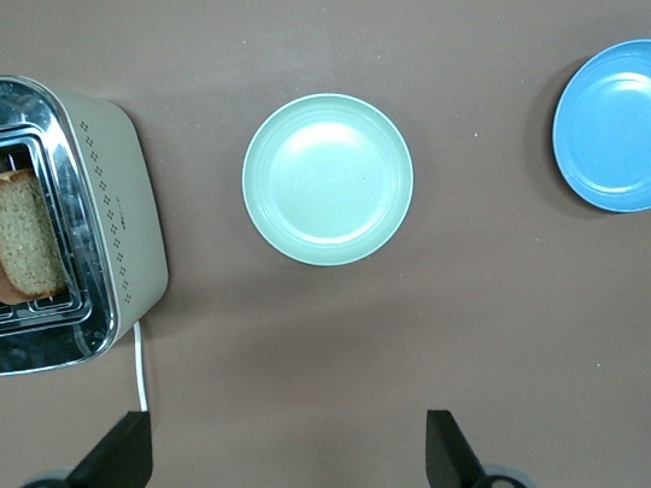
The 3D distance between point (x=399, y=286) and point (x=300, y=45) comes to 31.3 cm.
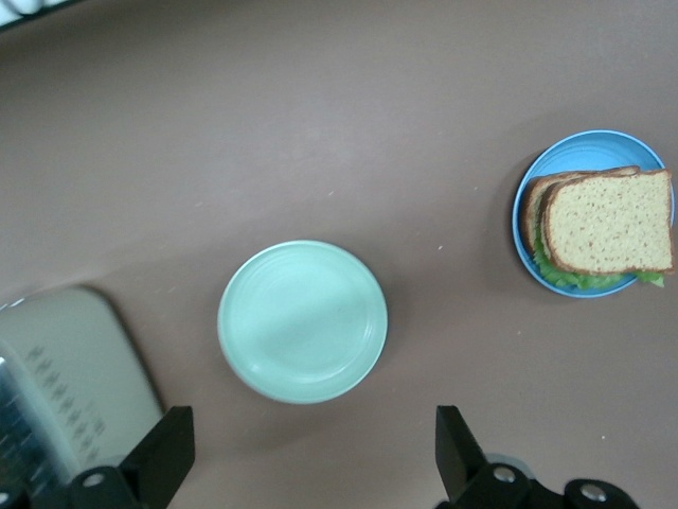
The 3D distance between point (x=502, y=407) and point (x=183, y=105) comes to 54.4 cm.
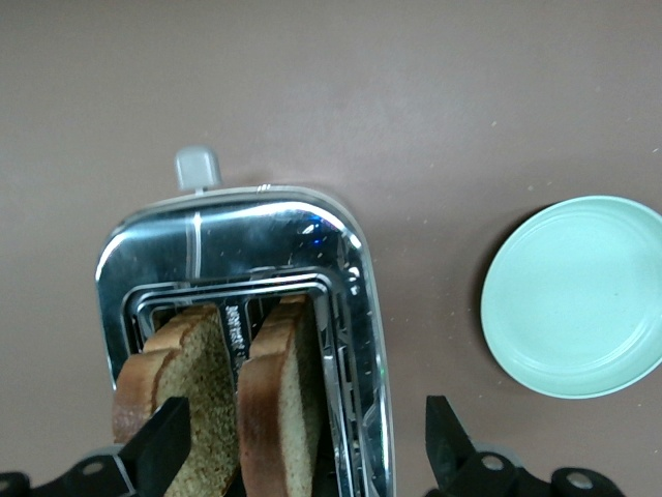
The 3D distance between point (x=265, y=276) and point (x=272, y=346) comes to 3.5 cm.
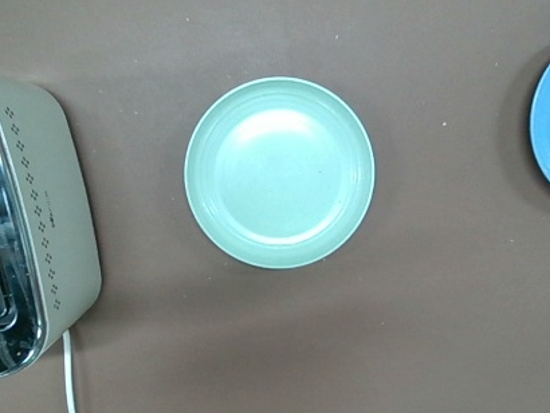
The 3D distance between point (x=471, y=333) and point (x=89, y=217) comes to 44.8 cm.
